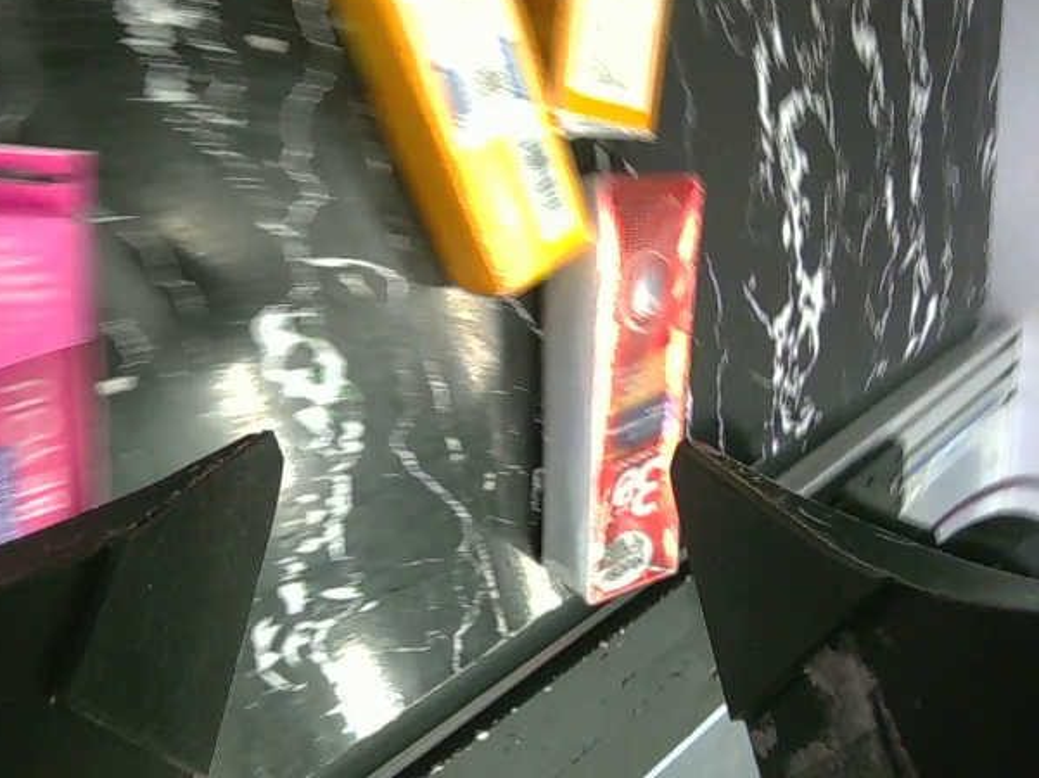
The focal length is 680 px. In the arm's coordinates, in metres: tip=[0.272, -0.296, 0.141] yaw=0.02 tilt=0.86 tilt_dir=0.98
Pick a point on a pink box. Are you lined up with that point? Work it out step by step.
Pink box: pixel (11, 206)
Spot straight below the gripper: (293, 361)
Offset right in the picture: about -0.083 m
Offset up in the picture: about 0.055 m
Picture right, in the arm's axes = (cos(yaw), sin(yaw)) = (cos(0.02), sin(0.02)) = (1.000, 0.020)
Picture up, in the arm's axes = (-sin(yaw), cos(yaw)) = (-0.020, 1.000)
Move = offset right * picture right + offset up * picture up = -0.083 * (1.000, 0.020) + 0.055 * (-0.020, 1.000) = (-0.084, 0.053) m
Target = tip + move = (0.272, -0.296) + (-0.084, 0.053) = (0.188, -0.243) m
Length of the move = sqrt((-0.084)^2 + 0.053^2) = 0.099 m
Lined up (within 0.02 m)? 0.099 >= 0.02, so no
